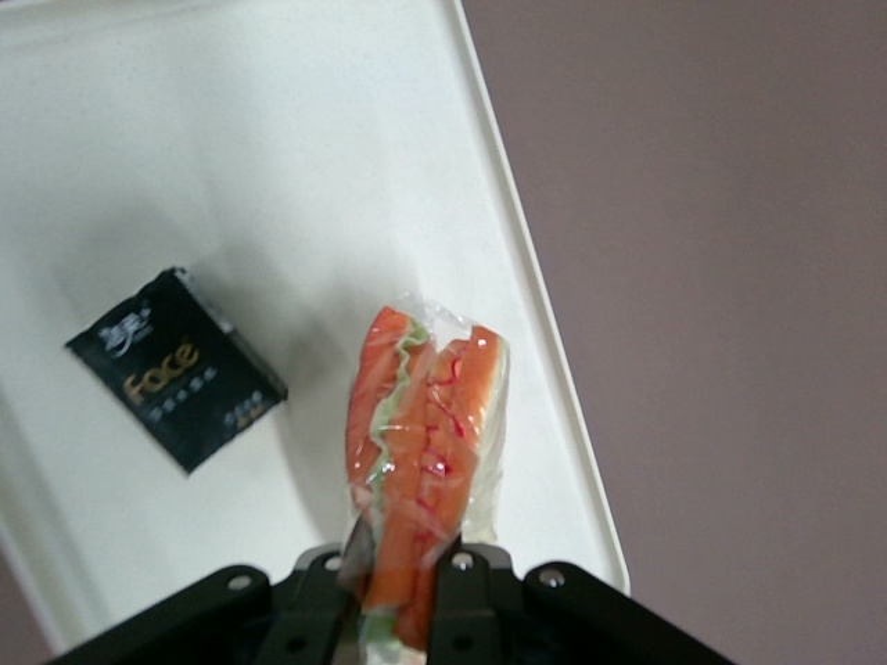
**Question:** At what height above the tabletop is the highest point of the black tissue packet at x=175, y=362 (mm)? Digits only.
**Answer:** 28

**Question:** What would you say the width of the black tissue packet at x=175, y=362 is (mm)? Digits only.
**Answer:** 70

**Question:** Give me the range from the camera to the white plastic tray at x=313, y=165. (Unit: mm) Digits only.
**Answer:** 248

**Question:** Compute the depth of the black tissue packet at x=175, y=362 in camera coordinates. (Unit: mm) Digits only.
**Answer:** 217

